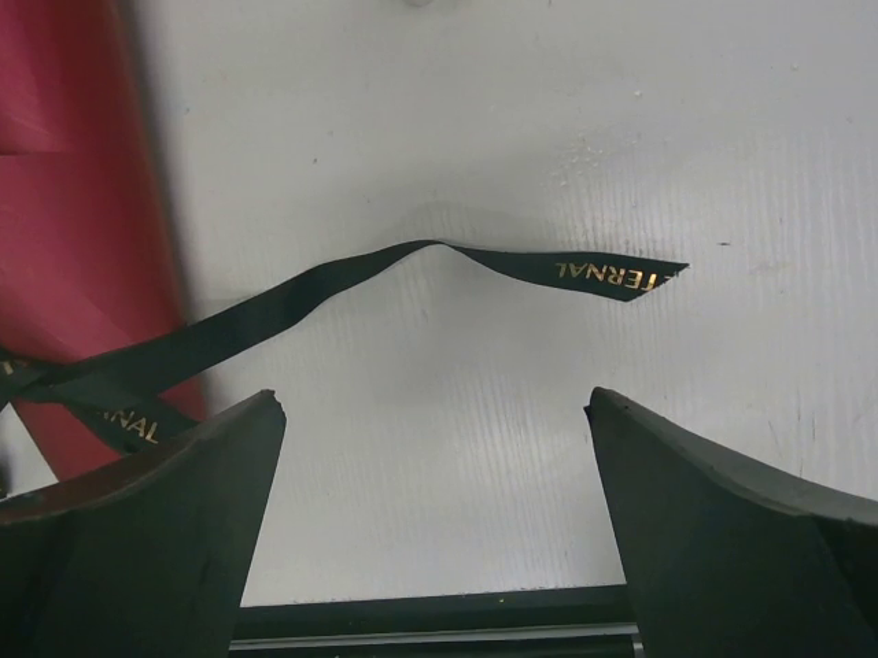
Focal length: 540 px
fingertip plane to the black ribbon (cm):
6
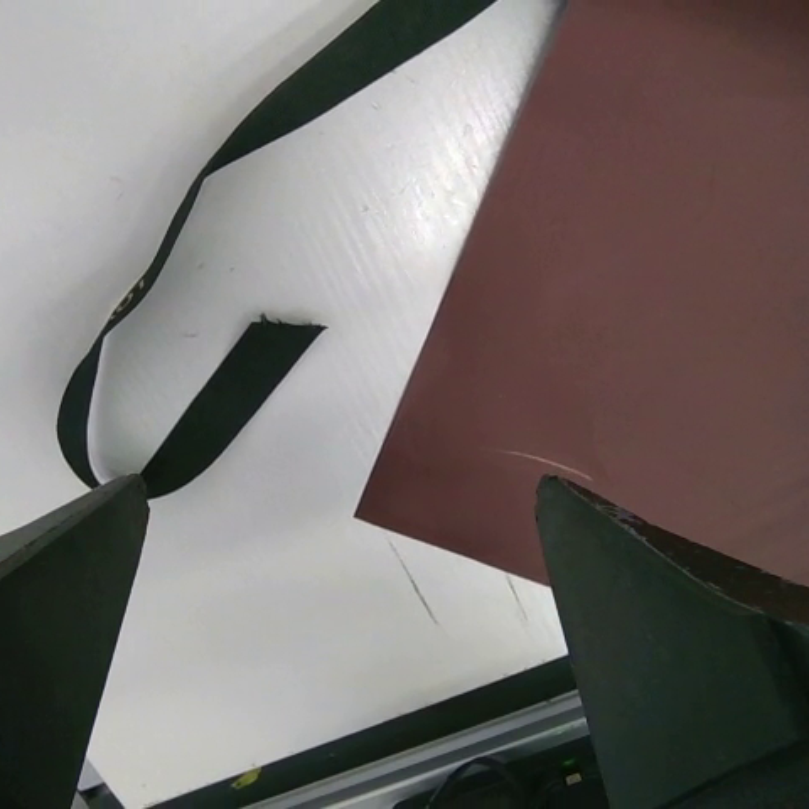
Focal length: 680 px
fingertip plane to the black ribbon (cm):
17
